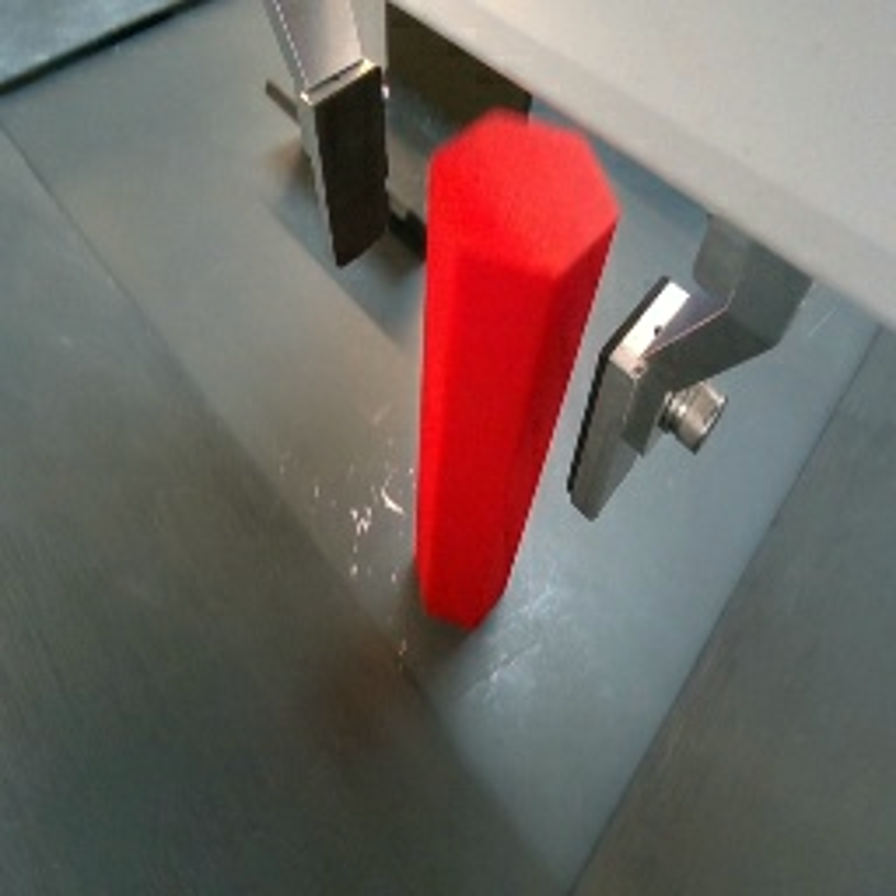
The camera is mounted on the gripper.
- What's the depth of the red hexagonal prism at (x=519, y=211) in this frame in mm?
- 111 mm
